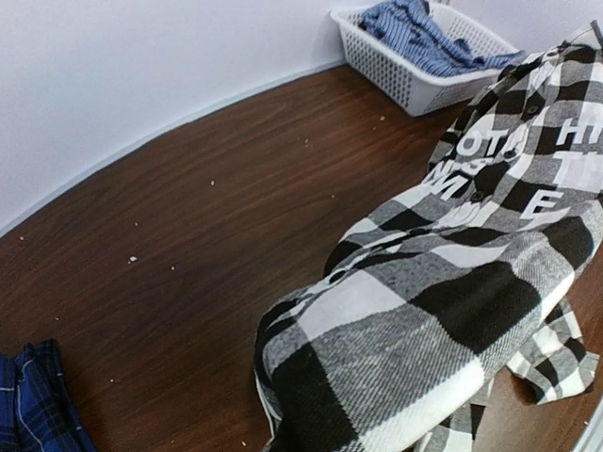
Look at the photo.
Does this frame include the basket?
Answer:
Yes
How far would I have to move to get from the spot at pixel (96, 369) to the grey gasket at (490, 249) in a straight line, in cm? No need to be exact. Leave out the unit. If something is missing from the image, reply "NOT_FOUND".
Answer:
NOT_FOUND
